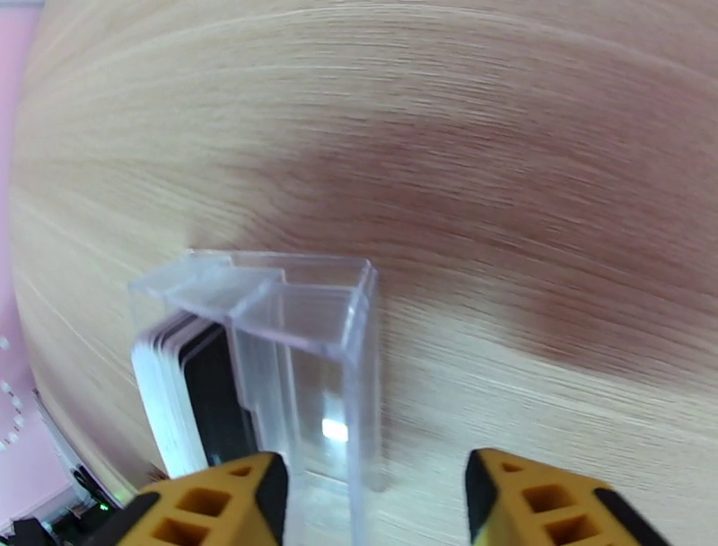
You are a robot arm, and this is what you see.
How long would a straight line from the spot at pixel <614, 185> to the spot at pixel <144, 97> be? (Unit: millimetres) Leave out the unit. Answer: 213
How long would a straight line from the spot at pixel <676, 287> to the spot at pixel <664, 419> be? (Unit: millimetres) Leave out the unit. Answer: 49
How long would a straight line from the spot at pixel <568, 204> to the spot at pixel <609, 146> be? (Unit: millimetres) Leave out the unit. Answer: 23
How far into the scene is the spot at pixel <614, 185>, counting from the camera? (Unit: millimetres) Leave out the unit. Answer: 90
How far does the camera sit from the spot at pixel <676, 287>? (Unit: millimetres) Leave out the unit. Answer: 87
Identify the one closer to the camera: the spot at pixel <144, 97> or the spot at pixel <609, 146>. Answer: spot at pixel <609, 146>
